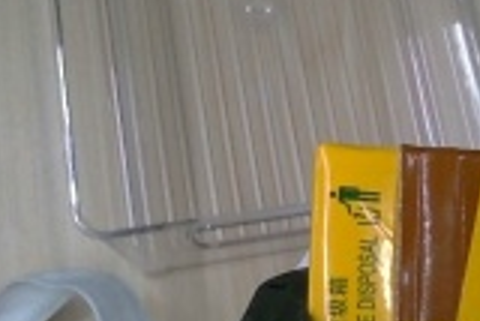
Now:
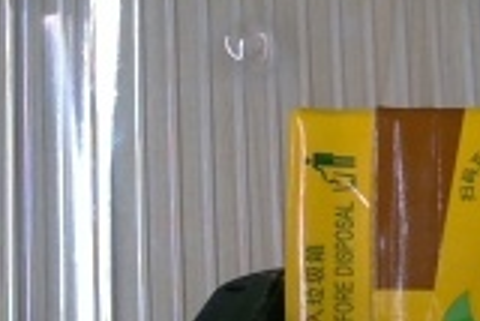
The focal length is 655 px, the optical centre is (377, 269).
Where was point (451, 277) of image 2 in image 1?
moved
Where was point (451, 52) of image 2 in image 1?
[379, 3]
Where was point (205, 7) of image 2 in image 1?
out of view
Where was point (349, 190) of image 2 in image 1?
moved
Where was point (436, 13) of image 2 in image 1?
out of view
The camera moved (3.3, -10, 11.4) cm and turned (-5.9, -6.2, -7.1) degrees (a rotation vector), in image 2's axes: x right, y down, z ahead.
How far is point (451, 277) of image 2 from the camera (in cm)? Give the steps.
Same point in image 1: it moved, so can't triangulate
Depth: about 8.5 cm
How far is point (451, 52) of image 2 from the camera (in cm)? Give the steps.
Same point in image 1: (379, 3)
Lens distortion: small
With the camera's turn undone = (379, 3) rotated by (5.9, 6.2, 7.1) degrees = (491, -75)
Shift in y = -75 - 52 = -127 px
Pixels from centre = -75 - 269 = -344 px
Depth = (focal length * move down - pixels from centre * move ahead) / shift = (655 * (-10) - (-344) * 11.4) / (-127) = (-6550 - (-3921.6)) / (-127) = -2628.4 / (-127) = 20.7 cm
